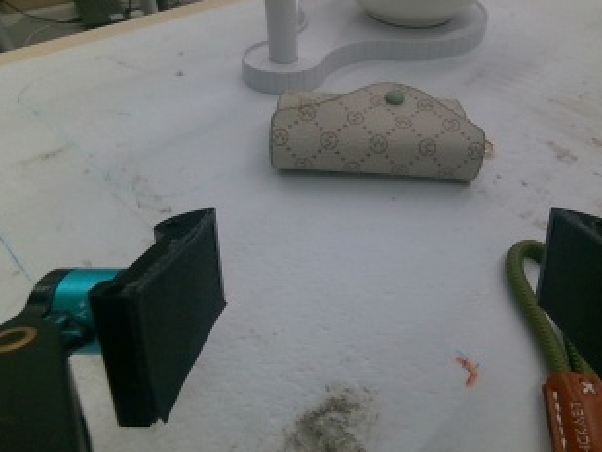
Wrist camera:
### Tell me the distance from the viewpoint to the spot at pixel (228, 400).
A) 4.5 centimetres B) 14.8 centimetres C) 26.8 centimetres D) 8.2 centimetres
B

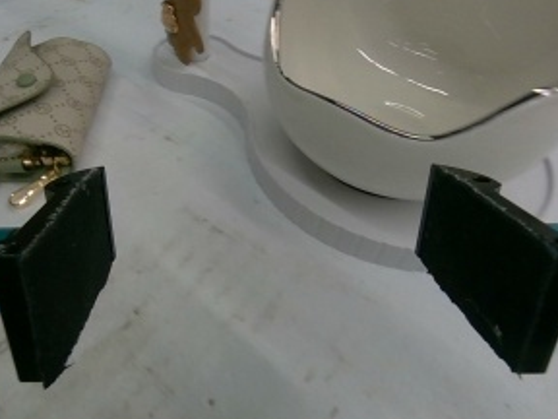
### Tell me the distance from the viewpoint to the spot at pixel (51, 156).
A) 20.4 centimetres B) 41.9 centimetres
A

